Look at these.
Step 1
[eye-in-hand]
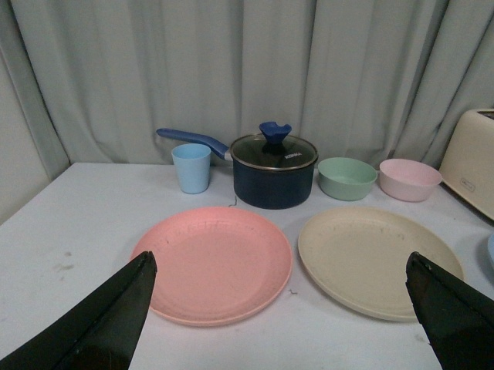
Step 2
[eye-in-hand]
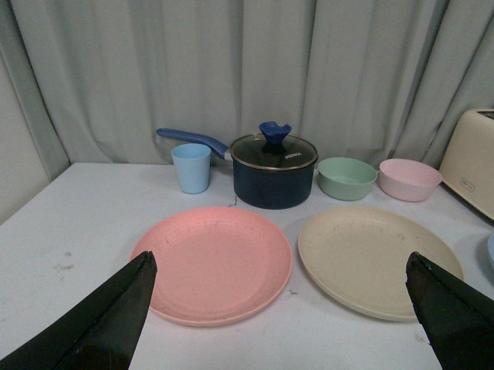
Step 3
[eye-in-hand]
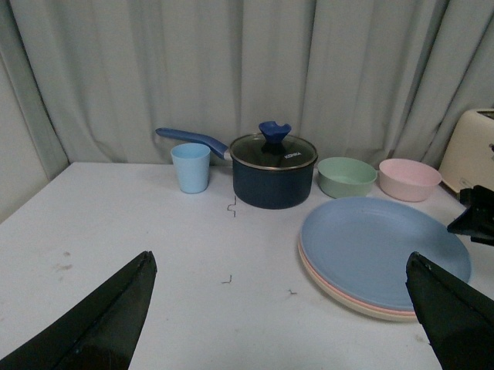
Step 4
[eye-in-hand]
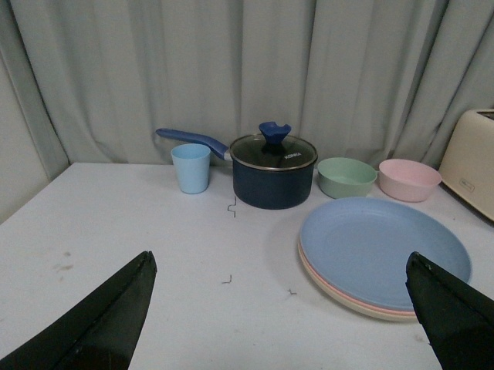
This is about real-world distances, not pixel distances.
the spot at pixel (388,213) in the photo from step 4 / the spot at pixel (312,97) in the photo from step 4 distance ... 10.4 inches
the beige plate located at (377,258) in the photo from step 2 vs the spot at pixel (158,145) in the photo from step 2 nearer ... The beige plate located at (377,258) in the photo from step 2
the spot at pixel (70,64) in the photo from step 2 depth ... 22.9 inches
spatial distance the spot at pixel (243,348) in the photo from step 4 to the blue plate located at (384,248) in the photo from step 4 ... 10.6 inches
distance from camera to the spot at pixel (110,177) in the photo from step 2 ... 26.6 inches
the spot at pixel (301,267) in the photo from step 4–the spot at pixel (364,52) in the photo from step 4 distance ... 16.1 inches
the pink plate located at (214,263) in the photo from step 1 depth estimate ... 17.8 inches
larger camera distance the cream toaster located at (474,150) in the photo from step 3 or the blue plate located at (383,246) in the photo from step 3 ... The cream toaster
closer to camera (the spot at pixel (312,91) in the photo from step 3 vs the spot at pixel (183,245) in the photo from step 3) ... The spot at pixel (183,245) in the photo from step 3
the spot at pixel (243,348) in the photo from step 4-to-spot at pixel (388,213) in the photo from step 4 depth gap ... 7.1 inches
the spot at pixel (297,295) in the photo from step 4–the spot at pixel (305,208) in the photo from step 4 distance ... 8.4 inches
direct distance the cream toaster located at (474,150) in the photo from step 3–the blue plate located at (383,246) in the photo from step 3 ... 11.6 inches
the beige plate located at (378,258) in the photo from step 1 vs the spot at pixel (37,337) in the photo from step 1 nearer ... The spot at pixel (37,337) in the photo from step 1
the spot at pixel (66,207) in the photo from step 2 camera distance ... 22.8 inches
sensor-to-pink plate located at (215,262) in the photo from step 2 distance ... 17.7 inches
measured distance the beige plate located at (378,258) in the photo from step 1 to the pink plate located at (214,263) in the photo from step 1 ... 9.7 inches
